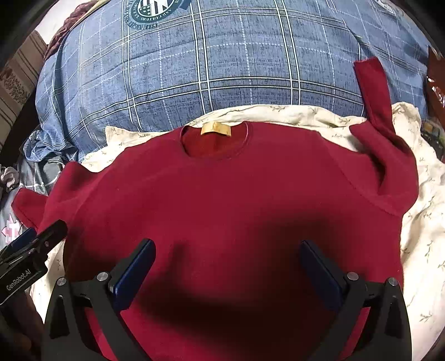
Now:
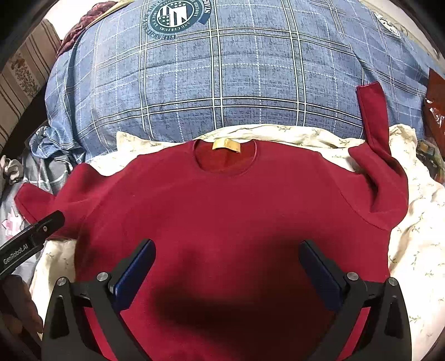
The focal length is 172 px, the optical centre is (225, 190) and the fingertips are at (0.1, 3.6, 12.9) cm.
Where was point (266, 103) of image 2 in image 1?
[256, 82]
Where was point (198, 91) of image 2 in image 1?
[184, 76]
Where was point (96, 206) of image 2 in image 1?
[83, 203]
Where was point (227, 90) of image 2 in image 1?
[214, 72]
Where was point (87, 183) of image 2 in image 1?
[76, 181]
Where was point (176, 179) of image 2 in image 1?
[161, 168]
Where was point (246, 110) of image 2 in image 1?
[235, 91]
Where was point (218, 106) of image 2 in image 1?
[205, 89]
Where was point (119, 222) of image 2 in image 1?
[104, 218]
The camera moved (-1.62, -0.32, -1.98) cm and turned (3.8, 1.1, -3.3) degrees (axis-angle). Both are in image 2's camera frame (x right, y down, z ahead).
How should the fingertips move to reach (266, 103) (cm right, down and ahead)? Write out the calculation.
Same point in image 1: (256, 82)
Lens distortion: too large to triangulate
Estimated depth: about 27.5 cm
Right of the camera: about 7.3 cm
Down from the camera: about -15.7 cm
Offset = (right, down, depth) - fingertips = (7.3, -15.7, 27.5) - (0.1, 3.6, 12.9) = (7.2, -19.3, 14.6) cm
Would the fingertips close on that exact spot? no
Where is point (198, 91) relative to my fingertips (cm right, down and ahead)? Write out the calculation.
Same point in image 1: (184, 76)
Lens distortion: too large to triangulate
Estimated depth: about 27.6 cm
Right of the camera: about -5.0 cm
Down from the camera: about -18.3 cm
Offset = (right, down, depth) - fingertips = (-5.0, -18.3, 27.6) - (0.1, 3.6, 12.9) = (-5.1, -21.9, 14.7) cm
Would the fingertips close on that exact spot? no
